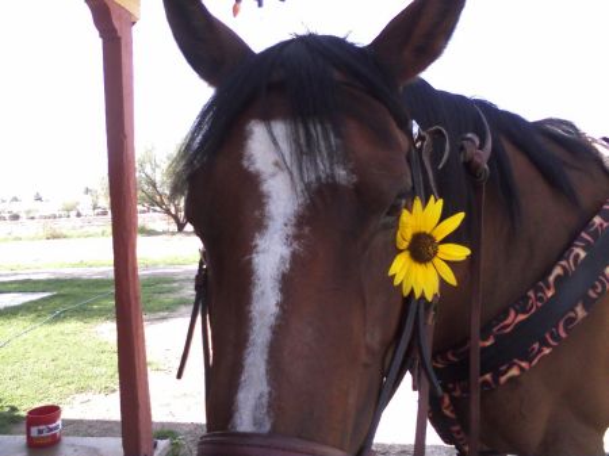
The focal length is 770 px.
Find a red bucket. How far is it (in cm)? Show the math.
Position in the image: (43, 426)
Edges: (35, 447), (50, 406)
Size in the image = sqrt((50 - 35)^2 + (447 - 406)^2) = 44 px
Real size ≈ 17.0 cm
Distance = focal length * real size / size in the image = 770 * 17.0 / 44 = 297.5 cm
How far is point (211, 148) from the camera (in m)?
1.32
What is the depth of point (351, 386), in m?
1.24
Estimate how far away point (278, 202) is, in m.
1.24
